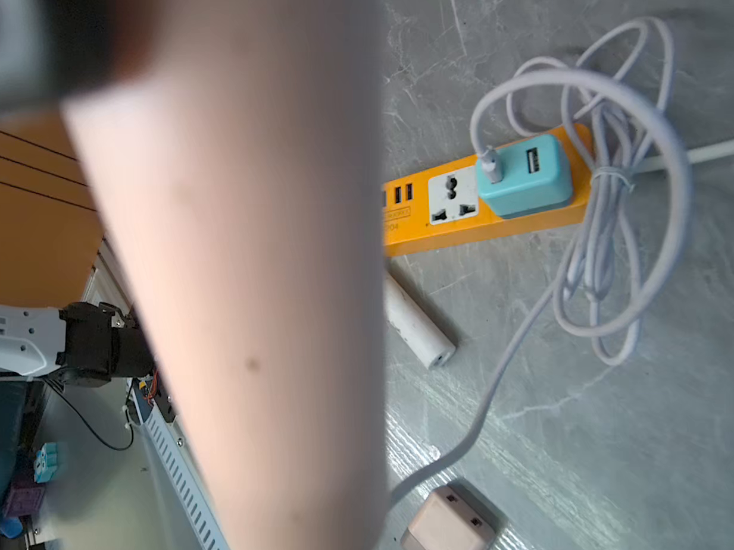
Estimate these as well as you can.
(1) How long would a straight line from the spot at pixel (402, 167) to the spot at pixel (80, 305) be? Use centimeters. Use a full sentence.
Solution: The actual distance between the spot at pixel (402, 167) and the spot at pixel (80, 305) is close to 39.8 centimeters.
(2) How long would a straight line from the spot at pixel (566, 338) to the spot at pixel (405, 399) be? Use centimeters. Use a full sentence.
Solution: The actual distance between the spot at pixel (566, 338) and the spot at pixel (405, 399) is close to 11.8 centimeters.
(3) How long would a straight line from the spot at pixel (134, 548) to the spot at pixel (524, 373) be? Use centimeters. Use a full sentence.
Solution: The actual distance between the spot at pixel (134, 548) and the spot at pixel (524, 373) is close to 53.9 centimeters.
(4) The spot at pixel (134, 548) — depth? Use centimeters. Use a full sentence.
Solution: From where the picture was taken, the spot at pixel (134, 548) is about 48.3 centimeters away.
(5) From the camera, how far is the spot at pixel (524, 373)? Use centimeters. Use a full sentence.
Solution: The distance from the camera to the spot at pixel (524, 373) is 28.6 centimeters.
